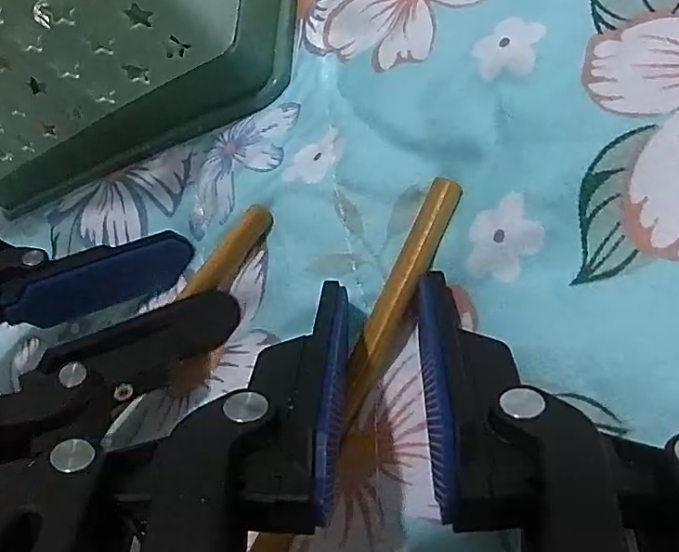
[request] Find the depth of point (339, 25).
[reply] Approximately 16.1 centimetres.
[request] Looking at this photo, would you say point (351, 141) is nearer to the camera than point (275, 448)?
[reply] No.
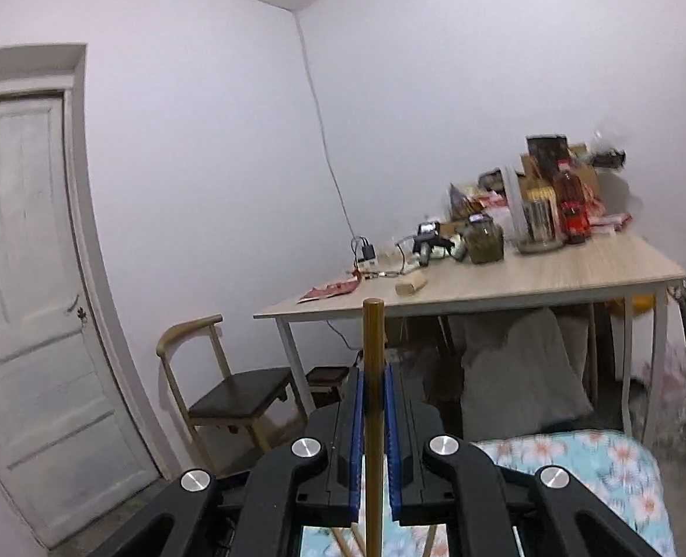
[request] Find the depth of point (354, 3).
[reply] Approximately 207.0 centimetres.
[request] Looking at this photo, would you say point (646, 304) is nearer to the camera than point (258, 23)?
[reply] Yes.
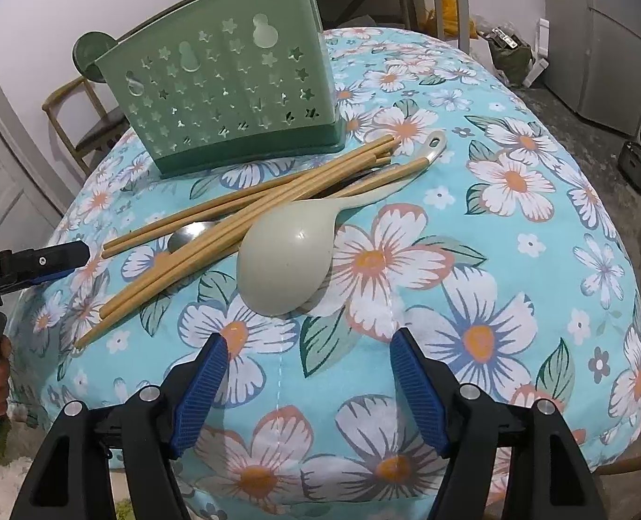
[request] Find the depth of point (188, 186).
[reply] Approximately 21.1 centimetres.
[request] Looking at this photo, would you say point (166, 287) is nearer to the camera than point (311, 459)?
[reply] No.
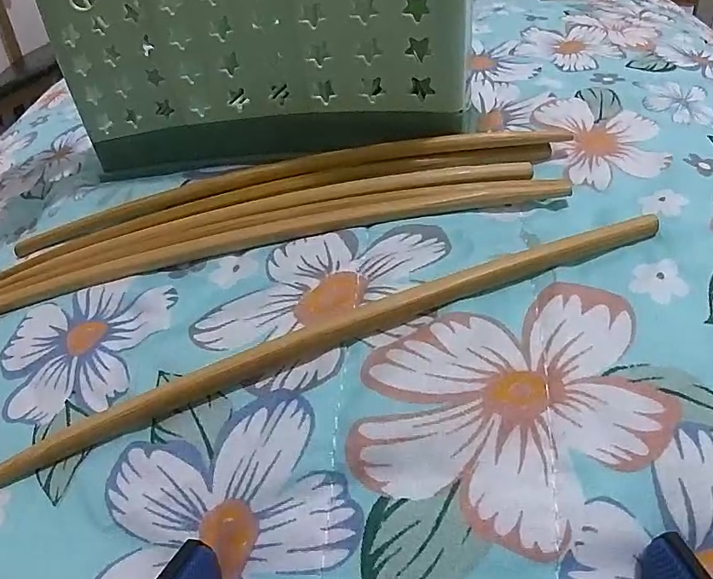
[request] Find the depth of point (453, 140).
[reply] Approximately 19.4 centimetres.
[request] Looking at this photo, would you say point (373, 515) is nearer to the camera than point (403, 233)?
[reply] Yes.
